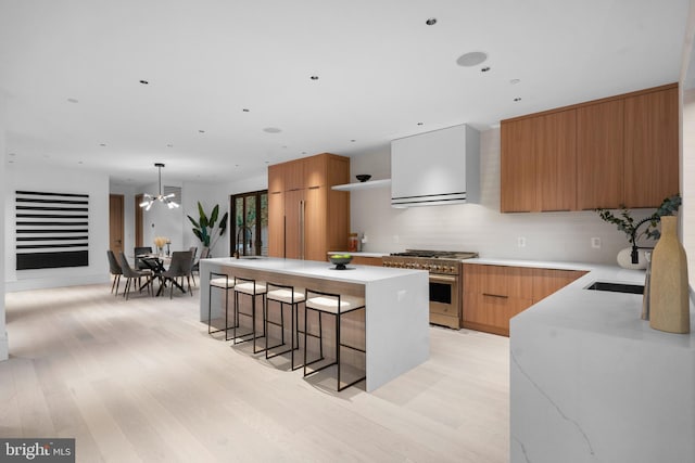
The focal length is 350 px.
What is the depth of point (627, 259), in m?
3.393
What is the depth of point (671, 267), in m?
1.146
